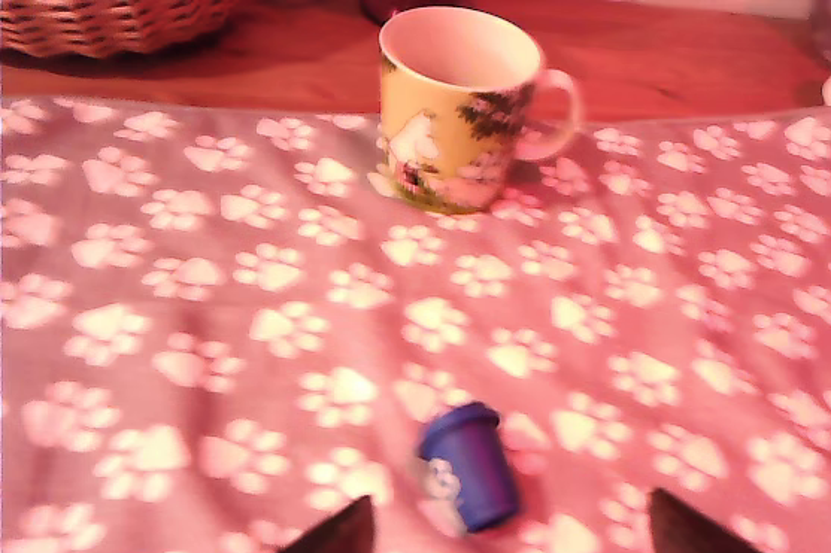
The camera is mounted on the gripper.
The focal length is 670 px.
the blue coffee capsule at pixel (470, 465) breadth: 2.9 centimeters
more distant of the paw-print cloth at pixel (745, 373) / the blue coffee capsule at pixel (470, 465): the paw-print cloth
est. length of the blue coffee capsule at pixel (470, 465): 4.7 centimeters
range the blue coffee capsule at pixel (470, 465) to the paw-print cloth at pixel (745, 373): 16.0 centimeters
